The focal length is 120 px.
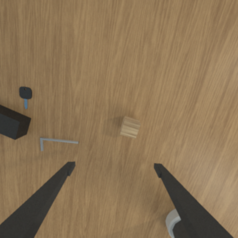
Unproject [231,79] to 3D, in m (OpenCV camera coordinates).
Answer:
(0.196, -0.070, 0.215)

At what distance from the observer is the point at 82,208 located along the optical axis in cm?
29.4

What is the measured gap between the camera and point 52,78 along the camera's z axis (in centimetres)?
22.2

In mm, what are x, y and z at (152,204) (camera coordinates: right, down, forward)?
(79, 200, 285)

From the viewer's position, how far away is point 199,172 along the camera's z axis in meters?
0.261

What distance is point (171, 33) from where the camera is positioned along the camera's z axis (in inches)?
7.88

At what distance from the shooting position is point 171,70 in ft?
0.701

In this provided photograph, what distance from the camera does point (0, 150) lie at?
0.859ft

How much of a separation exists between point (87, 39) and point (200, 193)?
0.391 metres

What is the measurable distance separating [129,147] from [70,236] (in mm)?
302

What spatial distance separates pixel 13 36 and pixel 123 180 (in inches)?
13.73

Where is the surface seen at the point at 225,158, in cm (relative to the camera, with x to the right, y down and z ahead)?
(21.9, 8.2, 25.2)

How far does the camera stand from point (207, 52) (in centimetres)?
20.6

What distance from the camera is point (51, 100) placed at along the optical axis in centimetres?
23.2

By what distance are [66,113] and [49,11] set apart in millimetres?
172

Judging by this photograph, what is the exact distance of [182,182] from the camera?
0.879ft
